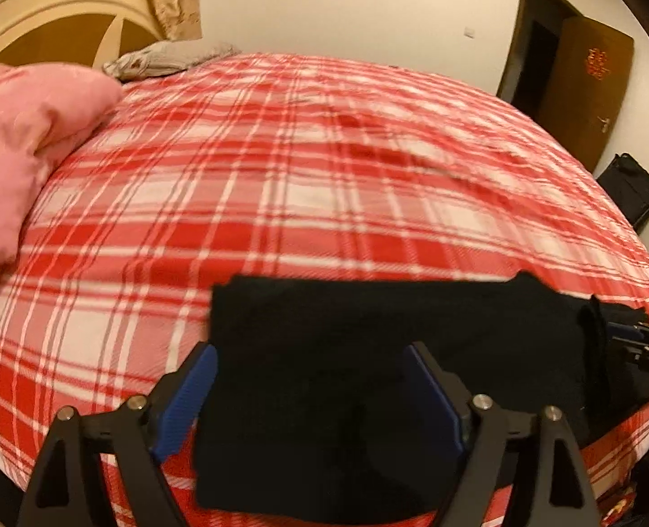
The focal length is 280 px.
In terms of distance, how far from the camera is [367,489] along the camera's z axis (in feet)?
0.327

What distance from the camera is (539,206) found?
0.345 meters

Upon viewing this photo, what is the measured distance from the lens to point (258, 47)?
56.35 inches

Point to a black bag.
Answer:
(632, 189)

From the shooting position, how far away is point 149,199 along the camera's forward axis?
0.226 metres

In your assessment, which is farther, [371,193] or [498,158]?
[498,158]

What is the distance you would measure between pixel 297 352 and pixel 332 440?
0.051 metres

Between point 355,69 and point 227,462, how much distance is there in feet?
3.536

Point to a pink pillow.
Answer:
[13, 157]

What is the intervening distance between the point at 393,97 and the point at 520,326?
0.599 metres

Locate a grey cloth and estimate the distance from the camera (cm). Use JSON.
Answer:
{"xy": [167, 58], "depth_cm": 63.3}

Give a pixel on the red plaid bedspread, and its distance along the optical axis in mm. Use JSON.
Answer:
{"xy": [293, 180], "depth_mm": 267}

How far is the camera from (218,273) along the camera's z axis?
0.183 meters

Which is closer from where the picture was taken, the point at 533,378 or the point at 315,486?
the point at 315,486

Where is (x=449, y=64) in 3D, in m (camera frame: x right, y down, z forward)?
(1.043, -1.613, 1.645)

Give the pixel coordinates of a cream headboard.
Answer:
[58,22]

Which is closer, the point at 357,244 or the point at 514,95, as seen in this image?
the point at 357,244

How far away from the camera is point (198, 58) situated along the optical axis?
2.399 ft

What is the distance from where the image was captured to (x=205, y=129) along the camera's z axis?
33.9 cm

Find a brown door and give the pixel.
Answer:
[587,90]

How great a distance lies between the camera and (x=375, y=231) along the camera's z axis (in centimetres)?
23.1

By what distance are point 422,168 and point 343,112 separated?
7.50 inches

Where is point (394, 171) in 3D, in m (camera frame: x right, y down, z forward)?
(0.083, -0.107, 0.305)
